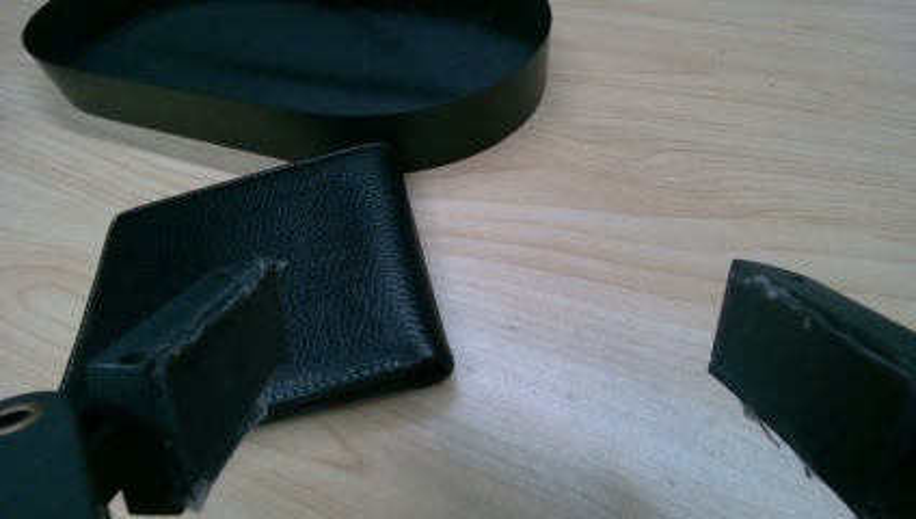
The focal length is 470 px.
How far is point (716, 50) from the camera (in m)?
0.246
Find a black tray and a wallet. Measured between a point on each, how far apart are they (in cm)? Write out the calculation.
Black tray: at (290, 81), depth ≈ 25.2 cm
Wallet: at (316, 215), depth ≈ 16.4 cm
Gap across the image ≈ 9.0 cm
Depth gap = 25.2 - 16.4 = 8.8 cm
Distance = sqrt(gap across the image^2 + depth gap^2) = sqrt(9.0^2 + 8.8^2) = 12.6 cm
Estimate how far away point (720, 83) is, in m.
0.227
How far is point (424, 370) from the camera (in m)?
0.132
